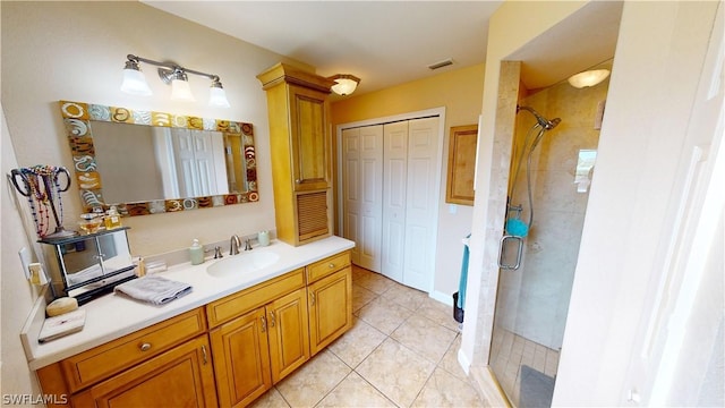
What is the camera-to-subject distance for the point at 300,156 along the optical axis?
176cm

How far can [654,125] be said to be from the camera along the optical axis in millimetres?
586

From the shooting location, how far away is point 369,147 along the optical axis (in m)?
2.91

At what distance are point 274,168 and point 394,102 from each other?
1578mm

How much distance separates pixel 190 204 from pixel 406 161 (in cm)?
202

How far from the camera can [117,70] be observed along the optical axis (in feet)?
4.11

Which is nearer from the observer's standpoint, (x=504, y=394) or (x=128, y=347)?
(x=128, y=347)

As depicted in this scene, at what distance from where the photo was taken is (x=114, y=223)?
122 centimetres

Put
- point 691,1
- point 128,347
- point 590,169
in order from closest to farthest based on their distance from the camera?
point 691,1, point 128,347, point 590,169

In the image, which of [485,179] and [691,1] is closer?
[691,1]

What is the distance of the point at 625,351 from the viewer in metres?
0.61

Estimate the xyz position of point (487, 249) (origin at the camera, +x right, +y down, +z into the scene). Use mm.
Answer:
(806, 295, 1478)

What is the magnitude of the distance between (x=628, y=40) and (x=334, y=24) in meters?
1.44

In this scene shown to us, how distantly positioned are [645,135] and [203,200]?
210 centimetres

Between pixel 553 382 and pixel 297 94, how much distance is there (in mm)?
2726

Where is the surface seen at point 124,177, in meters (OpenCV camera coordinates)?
(-1.34, -0.15, 1.29)

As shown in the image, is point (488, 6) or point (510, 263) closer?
point (488, 6)

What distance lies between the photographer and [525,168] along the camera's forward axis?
71.9 inches

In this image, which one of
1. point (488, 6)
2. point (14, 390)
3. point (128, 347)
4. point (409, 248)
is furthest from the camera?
point (409, 248)

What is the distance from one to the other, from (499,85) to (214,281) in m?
1.97

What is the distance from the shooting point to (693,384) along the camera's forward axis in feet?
0.89

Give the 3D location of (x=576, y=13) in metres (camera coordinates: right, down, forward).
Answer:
(0.81, -0.72, 0.87)

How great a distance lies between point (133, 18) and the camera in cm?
128
